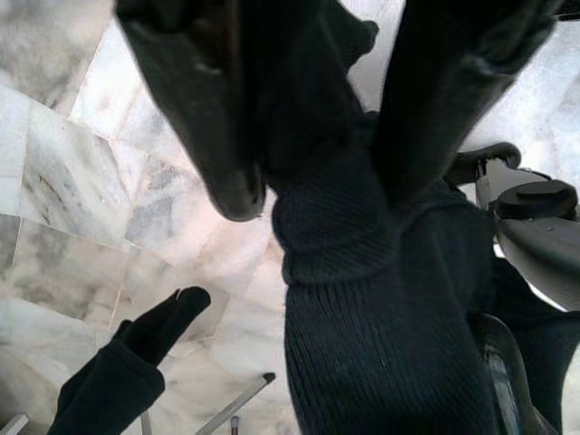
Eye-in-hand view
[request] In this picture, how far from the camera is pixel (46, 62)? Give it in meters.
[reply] approximately 0.803 m
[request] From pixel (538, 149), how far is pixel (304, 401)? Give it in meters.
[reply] approximately 0.766 m
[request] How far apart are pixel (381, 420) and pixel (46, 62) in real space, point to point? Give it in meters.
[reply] approximately 1.004 m
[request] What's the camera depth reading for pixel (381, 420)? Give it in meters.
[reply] approximately 0.072 m
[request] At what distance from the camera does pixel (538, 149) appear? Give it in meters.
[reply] approximately 0.663 m
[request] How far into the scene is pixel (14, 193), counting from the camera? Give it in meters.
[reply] approximately 0.950 m
